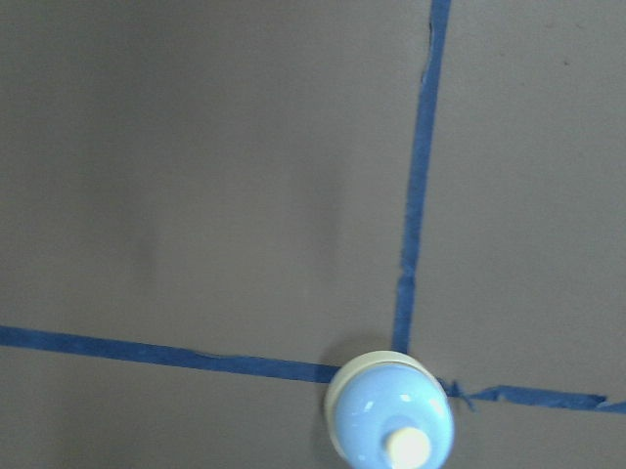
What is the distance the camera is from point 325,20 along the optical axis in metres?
0.24

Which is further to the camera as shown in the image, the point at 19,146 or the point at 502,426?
the point at 502,426

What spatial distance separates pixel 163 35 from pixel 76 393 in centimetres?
18.9

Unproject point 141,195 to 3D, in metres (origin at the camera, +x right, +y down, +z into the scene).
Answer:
(-0.088, -0.021, 0.233)

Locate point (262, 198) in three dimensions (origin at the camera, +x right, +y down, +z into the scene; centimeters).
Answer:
(-2.7, -2.0, 23.8)

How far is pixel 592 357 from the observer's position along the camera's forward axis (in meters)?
0.26

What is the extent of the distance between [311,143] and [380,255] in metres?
0.07

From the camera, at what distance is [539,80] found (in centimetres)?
24.8

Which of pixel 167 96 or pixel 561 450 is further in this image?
pixel 561 450

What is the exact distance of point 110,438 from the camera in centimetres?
23.8

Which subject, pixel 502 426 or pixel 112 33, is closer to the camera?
pixel 112 33

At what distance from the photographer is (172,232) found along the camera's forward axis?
0.772 ft

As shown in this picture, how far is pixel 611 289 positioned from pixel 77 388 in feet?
0.97

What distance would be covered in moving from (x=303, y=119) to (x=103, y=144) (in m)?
0.10

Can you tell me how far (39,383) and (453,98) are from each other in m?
0.26

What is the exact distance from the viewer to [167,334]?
0.781 feet

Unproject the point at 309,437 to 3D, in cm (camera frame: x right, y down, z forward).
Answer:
(-0.2, 10.9, 24.8)

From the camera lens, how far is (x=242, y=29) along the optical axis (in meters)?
0.23

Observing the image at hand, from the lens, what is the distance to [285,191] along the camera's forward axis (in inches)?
9.42

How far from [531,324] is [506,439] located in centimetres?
6.7

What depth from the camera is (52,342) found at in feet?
0.76
